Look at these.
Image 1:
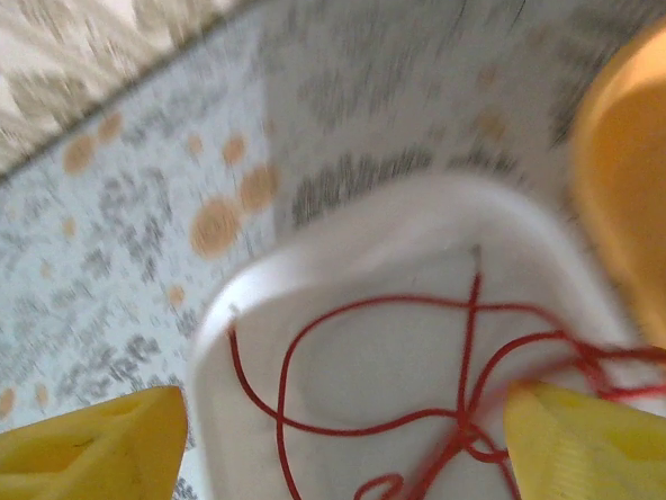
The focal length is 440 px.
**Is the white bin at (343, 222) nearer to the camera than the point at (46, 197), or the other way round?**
white bin at (343, 222)

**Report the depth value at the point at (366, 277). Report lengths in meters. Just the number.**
0.223

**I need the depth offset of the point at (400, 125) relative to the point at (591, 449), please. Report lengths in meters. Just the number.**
0.181

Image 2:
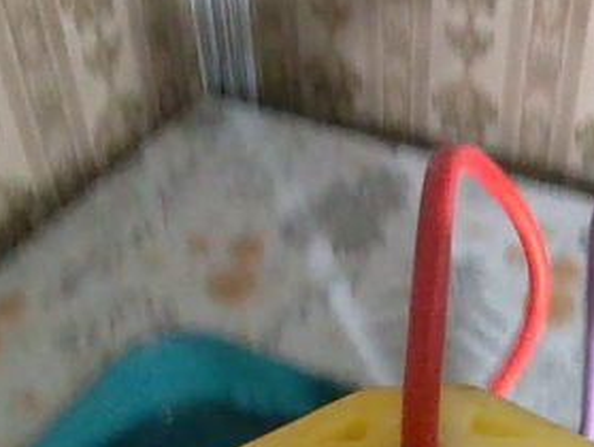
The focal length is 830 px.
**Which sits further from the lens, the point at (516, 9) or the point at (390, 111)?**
point at (390, 111)

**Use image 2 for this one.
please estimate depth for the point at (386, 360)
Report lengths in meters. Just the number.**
0.578

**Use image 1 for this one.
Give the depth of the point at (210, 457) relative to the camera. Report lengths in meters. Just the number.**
0.180

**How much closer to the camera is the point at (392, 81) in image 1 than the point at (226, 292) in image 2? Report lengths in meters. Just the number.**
0.386

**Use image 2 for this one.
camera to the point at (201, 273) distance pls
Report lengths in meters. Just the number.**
0.656

